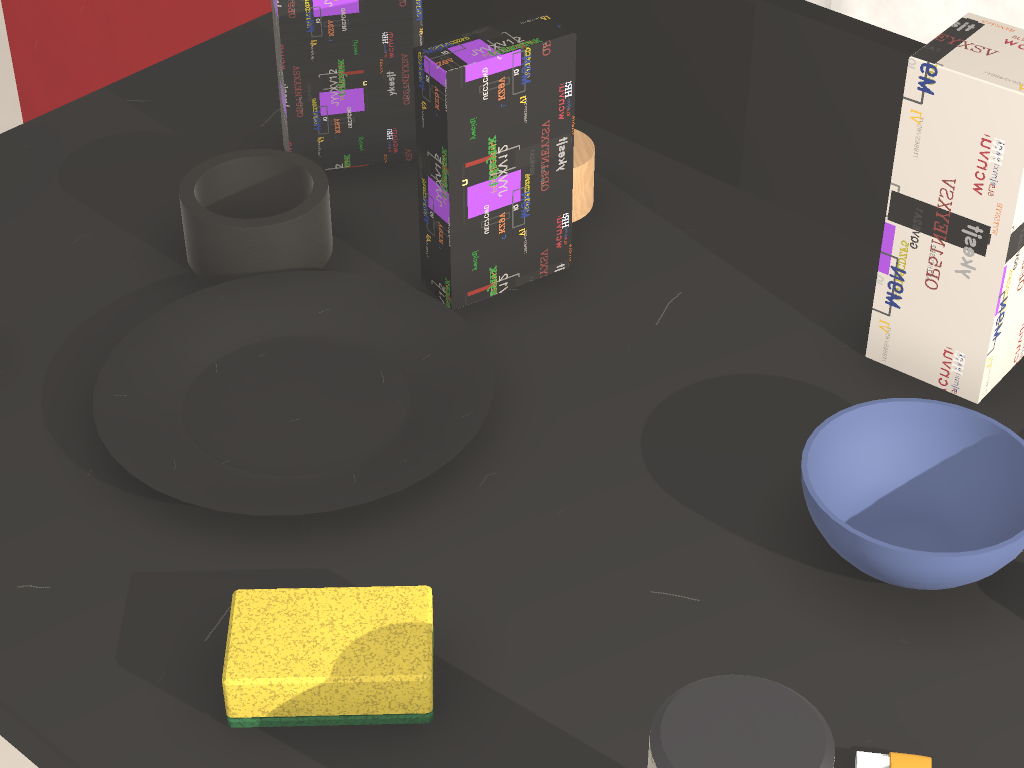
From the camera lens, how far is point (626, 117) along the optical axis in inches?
54.71

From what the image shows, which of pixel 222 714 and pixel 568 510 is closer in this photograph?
pixel 222 714

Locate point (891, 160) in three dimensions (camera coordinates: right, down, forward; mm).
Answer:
(253, -149, 1238)

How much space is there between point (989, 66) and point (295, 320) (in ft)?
1.431

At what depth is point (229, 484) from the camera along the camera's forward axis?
3.335ft

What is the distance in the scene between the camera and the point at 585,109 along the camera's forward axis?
4.644 feet

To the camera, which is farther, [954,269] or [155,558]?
[954,269]

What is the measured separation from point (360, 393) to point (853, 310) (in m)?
0.316

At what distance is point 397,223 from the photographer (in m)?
1.245

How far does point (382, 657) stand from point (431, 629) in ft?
0.100

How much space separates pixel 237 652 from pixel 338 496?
139 mm

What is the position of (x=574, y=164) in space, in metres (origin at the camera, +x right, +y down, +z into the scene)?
(0.041, -0.145, 1.224)

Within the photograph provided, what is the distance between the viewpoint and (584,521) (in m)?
1.009

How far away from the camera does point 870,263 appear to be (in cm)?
120.7

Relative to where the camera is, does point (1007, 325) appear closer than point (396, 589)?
No

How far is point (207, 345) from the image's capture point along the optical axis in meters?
1.123

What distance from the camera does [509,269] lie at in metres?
1.173
